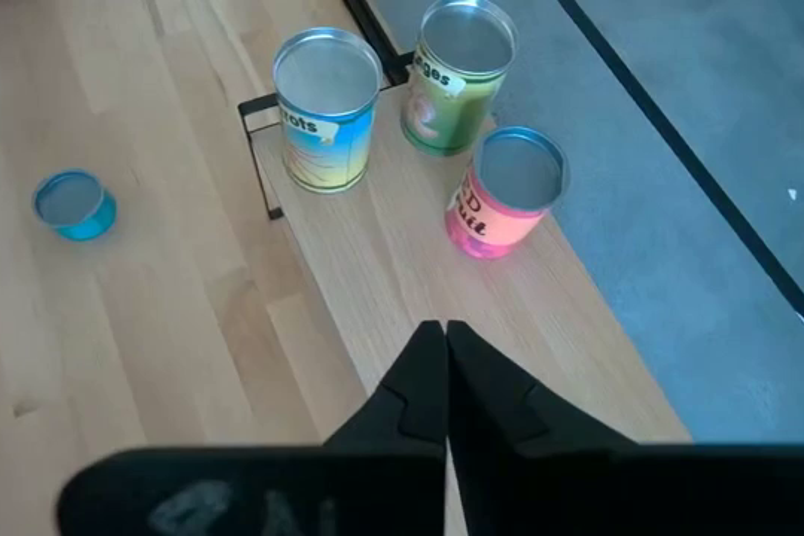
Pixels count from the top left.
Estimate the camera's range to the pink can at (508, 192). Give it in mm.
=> ~306 mm.
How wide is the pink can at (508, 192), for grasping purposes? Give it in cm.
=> ~5.6 cm.
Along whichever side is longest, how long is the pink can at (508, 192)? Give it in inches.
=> ~3.9 in.
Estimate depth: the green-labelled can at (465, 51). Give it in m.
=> ~0.321 m.
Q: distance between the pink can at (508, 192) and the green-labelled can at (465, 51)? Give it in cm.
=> ~10.1 cm.
